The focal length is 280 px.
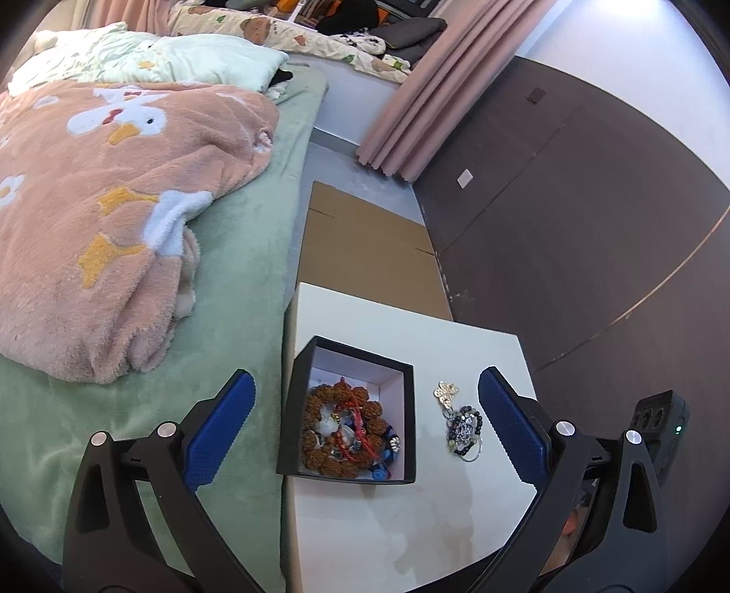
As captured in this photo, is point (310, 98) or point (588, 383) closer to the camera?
point (588, 383)

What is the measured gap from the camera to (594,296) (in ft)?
2.092

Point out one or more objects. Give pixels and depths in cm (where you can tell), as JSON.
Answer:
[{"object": "green sheet", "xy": [241, 255], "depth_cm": 31.3}, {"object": "brown bead bracelet", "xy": [319, 451]}, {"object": "pink duck blanket", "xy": [91, 182]}, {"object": "gold butterfly charm", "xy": [446, 391], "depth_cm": 34.6}, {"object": "dark wall panel", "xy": [570, 205], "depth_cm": 76.1}, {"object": "white table", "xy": [388, 524], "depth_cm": 20.7}]

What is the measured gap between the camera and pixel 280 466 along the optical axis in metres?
0.191

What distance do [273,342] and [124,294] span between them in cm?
15.9

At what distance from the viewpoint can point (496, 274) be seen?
1.034 metres

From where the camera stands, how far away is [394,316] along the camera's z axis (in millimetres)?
380

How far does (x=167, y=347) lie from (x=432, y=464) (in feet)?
1.005

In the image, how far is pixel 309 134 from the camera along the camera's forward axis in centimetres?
62.2

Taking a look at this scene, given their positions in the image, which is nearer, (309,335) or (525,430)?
(525,430)

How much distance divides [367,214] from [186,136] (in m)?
1.116

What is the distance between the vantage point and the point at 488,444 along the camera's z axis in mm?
326

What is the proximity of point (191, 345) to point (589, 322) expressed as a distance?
0.929 m

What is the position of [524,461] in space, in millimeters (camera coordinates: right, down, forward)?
(50, 53, 66)

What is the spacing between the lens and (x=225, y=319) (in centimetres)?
25.9

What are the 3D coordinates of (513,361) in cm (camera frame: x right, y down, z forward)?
(27.6, 12.9, 46.2)

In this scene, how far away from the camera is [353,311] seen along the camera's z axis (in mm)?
349
